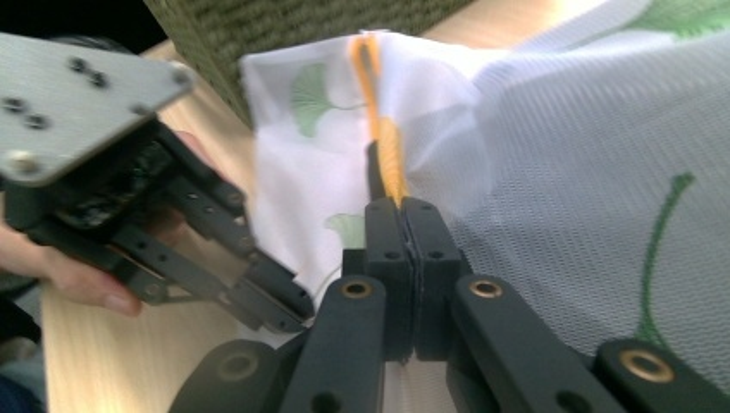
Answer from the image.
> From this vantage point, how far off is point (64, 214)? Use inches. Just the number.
5.7
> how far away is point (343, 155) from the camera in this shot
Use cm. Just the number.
25.4
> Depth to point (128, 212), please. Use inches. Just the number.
6.3
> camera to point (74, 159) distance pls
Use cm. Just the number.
10.7
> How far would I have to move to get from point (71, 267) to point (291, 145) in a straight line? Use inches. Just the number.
5.9
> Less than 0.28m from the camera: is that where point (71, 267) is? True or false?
true
